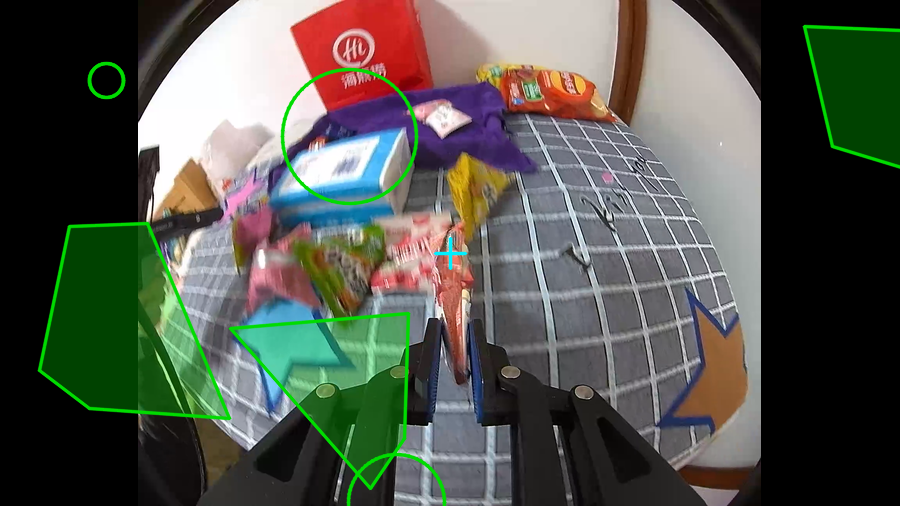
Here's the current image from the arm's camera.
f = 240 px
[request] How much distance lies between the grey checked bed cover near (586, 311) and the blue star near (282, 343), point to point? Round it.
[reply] approximately 10 inches
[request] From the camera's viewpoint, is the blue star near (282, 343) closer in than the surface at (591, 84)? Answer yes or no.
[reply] yes
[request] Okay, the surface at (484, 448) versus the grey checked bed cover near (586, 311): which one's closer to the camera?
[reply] the surface at (484, 448)
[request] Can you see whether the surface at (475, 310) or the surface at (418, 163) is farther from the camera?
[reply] the surface at (418, 163)
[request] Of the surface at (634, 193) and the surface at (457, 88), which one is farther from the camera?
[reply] the surface at (457, 88)
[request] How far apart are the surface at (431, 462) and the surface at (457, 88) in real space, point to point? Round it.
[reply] approximately 19 inches
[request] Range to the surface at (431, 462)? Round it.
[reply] approximately 5 inches
